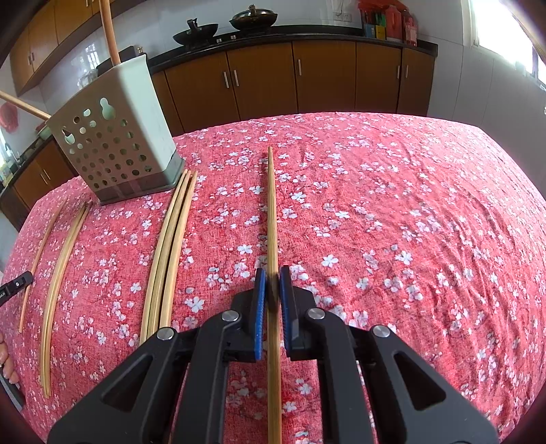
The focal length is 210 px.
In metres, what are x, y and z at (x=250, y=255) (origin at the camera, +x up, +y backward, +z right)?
(-0.023, -0.143, -0.015)

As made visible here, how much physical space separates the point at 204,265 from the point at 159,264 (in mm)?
36

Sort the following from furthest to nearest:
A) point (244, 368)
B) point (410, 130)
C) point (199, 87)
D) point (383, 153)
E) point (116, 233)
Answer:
point (199, 87), point (410, 130), point (383, 153), point (116, 233), point (244, 368)

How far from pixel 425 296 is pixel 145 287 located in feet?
0.650

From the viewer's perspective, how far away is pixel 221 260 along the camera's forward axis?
143mm

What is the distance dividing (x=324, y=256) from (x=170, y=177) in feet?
0.565

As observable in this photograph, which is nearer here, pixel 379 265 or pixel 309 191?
pixel 379 265

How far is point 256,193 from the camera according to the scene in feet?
0.606

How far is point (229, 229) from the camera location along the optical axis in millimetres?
161

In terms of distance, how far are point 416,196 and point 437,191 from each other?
0.034m

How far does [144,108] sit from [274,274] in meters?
0.181

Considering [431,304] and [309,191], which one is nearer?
[431,304]

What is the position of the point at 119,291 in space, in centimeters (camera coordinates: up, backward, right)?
(-5.6, -13.1, -12.4)

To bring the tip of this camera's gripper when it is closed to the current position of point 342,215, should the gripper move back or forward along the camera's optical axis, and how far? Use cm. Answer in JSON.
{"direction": "forward", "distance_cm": 2.9}

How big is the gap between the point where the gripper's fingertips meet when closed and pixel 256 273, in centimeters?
2.1

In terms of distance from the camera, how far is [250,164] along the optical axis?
215 mm

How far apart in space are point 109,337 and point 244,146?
0.242 m

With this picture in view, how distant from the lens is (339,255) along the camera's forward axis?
0.135 m

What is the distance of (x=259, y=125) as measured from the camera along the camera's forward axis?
0.276 meters

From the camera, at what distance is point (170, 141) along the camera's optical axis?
20.1cm

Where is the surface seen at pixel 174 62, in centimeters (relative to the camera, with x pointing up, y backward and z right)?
(90.2, -84.1, -55.2)

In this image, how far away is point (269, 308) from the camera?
11.3cm

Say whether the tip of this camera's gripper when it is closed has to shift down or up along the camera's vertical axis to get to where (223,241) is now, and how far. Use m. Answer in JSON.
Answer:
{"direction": "up", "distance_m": 0.022}

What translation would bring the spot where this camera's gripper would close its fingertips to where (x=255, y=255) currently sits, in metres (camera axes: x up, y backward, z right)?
(0.014, -0.014, -0.013)

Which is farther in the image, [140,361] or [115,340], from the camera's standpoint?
[115,340]

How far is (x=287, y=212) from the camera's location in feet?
0.543

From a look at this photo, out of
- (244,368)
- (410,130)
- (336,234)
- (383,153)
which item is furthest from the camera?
(410,130)
